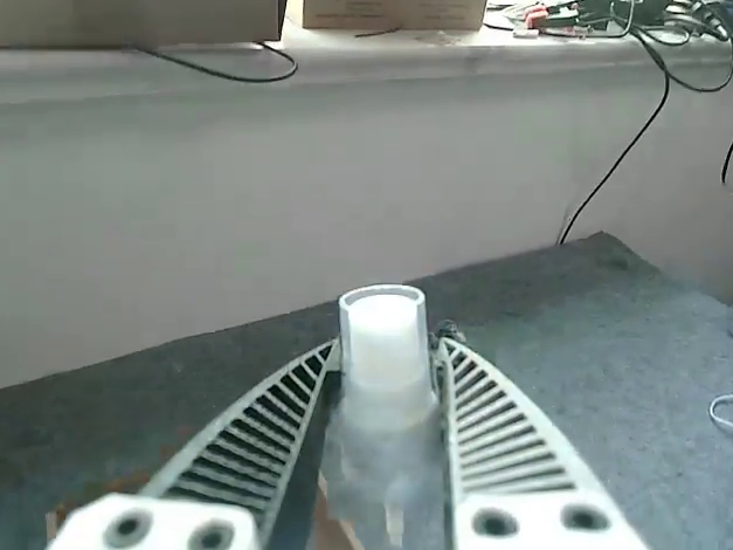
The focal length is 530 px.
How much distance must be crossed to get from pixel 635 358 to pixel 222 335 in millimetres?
411

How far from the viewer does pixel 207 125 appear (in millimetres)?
400

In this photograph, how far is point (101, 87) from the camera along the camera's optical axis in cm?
33.6

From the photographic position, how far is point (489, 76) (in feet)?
1.66

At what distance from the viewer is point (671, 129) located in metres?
0.69

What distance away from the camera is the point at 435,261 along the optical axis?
0.60 m

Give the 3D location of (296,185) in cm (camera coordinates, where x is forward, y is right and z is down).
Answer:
(46.2, -6.1, -7.8)

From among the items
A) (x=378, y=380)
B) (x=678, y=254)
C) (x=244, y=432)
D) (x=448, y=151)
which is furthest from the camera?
(x=678, y=254)

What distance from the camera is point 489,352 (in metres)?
0.52

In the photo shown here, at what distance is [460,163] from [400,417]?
17.89 inches

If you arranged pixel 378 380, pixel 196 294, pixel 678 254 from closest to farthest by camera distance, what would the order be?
pixel 378 380, pixel 196 294, pixel 678 254

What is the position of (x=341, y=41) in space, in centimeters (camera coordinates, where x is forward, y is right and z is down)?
(42.3, -2.0, -18.6)

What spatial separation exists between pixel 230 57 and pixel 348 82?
11.6cm

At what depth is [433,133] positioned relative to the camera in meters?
0.51

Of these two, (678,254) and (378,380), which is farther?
(678,254)

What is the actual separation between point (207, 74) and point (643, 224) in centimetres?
66.3

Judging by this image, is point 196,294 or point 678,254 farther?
point 678,254

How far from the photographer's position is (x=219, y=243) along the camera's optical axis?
45.2 centimetres

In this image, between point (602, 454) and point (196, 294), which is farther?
point (196, 294)

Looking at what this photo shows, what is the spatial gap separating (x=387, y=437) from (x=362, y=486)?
0.044ft

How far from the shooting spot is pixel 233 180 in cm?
43.1

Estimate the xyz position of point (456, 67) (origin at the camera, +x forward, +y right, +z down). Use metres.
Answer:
(0.474, 0.080, -0.186)

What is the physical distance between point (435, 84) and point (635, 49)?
24.9 cm
